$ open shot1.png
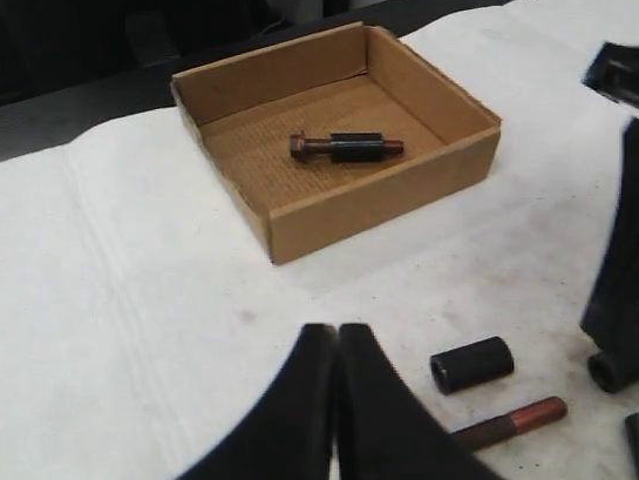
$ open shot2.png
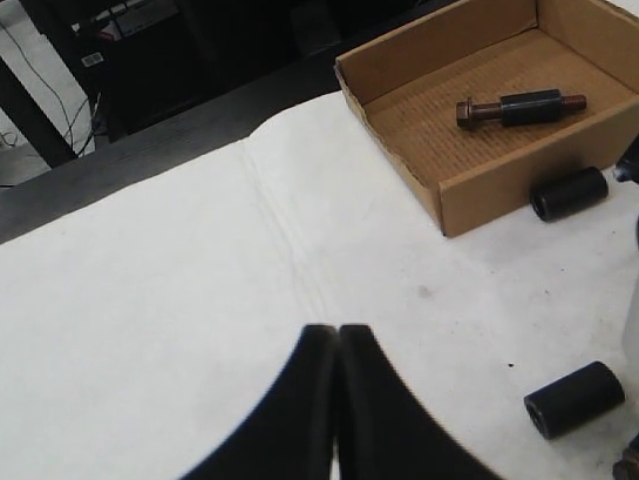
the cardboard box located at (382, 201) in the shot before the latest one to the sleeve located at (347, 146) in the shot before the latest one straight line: 2.3 in
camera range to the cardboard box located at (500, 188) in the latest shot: 11.8 in
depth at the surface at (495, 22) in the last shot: 16.0 in
